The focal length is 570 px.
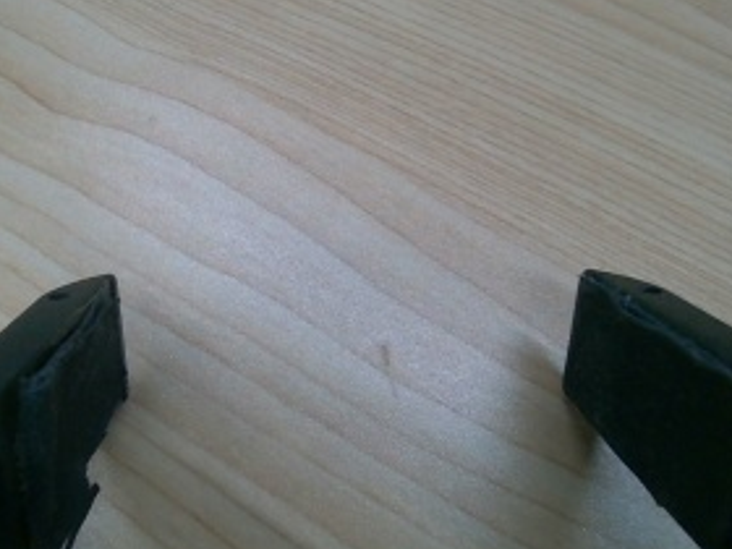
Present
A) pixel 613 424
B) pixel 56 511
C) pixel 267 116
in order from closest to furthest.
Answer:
1. pixel 56 511
2. pixel 613 424
3. pixel 267 116

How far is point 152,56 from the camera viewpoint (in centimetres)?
13.6

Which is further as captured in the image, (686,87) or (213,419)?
(686,87)

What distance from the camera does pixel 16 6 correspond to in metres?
0.140

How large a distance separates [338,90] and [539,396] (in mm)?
82

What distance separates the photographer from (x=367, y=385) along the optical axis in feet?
0.338

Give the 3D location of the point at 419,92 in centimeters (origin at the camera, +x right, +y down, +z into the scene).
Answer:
(1.2, -4.4, 13.8)

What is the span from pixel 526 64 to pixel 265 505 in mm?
120

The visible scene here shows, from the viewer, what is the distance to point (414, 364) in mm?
106

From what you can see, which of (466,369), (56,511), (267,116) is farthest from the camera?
(267,116)

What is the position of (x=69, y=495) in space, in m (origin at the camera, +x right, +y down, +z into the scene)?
(-0.035, 0.026, 0.063)

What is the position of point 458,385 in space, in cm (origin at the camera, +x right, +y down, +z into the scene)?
(1.6, 2.0, 10.5)

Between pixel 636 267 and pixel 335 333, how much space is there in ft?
0.206

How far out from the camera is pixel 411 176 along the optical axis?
0.126 m

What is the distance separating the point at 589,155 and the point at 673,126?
24 millimetres

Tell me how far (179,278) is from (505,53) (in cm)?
10.0

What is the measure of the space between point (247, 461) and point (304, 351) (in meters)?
0.022

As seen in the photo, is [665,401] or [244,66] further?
[244,66]

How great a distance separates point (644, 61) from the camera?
0.151 m

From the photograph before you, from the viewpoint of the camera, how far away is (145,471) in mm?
91

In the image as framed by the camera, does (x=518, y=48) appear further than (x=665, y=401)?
Yes

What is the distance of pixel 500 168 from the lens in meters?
0.130

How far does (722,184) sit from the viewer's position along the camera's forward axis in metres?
0.134
